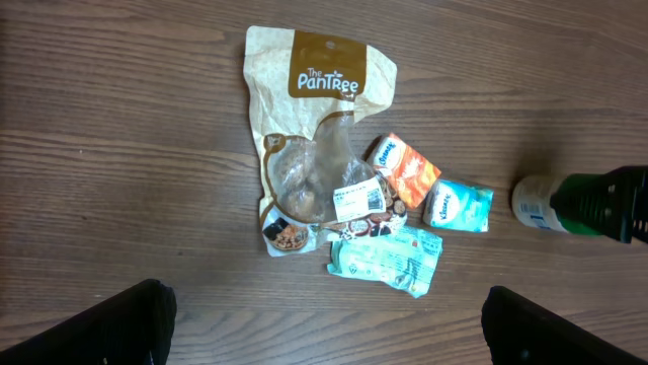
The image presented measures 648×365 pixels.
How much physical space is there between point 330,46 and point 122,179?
9.09 inches

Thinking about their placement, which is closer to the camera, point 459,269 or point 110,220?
point 110,220

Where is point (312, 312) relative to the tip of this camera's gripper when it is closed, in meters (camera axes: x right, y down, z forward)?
(-0.013, 0.105, 0.258)

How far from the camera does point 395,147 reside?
345mm

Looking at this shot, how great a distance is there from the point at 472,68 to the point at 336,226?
266 millimetres

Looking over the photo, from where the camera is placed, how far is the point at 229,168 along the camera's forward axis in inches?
13.09

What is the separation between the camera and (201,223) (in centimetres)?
32.6

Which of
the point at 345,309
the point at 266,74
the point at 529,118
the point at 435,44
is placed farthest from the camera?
the point at 529,118

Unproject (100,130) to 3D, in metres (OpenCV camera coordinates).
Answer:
(-0.210, -0.050, 0.304)

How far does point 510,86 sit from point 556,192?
150 mm

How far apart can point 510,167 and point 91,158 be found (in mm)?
469

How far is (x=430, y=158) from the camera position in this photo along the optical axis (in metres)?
0.390

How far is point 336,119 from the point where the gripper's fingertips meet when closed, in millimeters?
223

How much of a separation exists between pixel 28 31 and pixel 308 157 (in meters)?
0.272

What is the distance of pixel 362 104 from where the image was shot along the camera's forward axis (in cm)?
30.0

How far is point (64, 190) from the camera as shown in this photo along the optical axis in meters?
0.297

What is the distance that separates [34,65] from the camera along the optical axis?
291 mm

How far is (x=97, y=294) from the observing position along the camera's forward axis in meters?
0.304

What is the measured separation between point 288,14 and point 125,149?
0.703ft

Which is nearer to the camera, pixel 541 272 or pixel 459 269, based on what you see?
pixel 459 269

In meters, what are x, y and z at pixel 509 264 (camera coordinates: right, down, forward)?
(0.235, 0.102, 0.415)

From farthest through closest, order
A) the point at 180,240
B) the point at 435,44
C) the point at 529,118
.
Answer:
1. the point at 529,118
2. the point at 435,44
3. the point at 180,240

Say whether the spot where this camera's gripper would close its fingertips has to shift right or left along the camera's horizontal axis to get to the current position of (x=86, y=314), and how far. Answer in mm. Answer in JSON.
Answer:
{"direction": "left", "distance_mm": 50}

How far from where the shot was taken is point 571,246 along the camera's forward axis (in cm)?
44.0

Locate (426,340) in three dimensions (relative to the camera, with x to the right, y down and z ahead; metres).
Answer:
(0.120, 0.185, 0.386)

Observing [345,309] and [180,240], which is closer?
[180,240]

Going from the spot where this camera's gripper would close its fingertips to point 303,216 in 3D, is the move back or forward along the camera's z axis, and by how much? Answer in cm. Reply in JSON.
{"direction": "forward", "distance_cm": 22.4}
